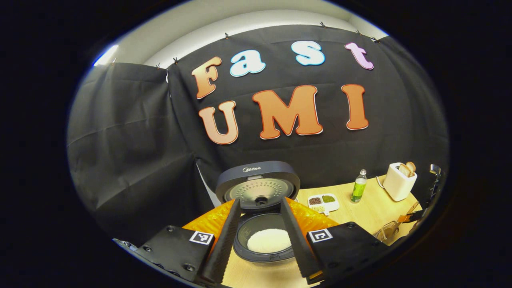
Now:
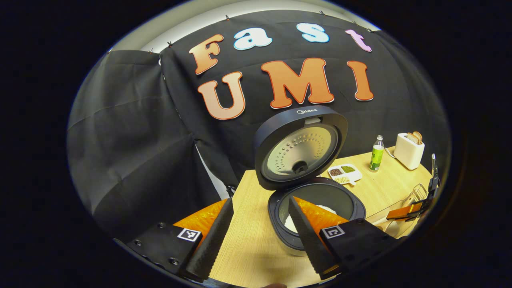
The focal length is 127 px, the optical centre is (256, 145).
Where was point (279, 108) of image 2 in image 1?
[267, 139]
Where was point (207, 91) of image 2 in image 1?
[206, 116]
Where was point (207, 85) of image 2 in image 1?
[206, 111]
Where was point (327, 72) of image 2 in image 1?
[317, 101]
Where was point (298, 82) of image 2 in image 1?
[287, 113]
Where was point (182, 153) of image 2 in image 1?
[183, 169]
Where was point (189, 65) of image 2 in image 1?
[191, 87]
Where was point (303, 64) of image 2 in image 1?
[293, 93]
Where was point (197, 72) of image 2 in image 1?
[198, 96]
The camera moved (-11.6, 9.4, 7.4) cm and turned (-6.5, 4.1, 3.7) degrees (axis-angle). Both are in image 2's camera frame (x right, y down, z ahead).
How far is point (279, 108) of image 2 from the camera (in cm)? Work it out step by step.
Match in image 1: (267, 139)
Lens distortion: too large to triangulate
Estimated depth ≈ 66.7 cm
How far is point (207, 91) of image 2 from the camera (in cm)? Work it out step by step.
Match in image 1: (206, 116)
Lens distortion: too large to triangulate
Estimated depth ≈ 74.0 cm
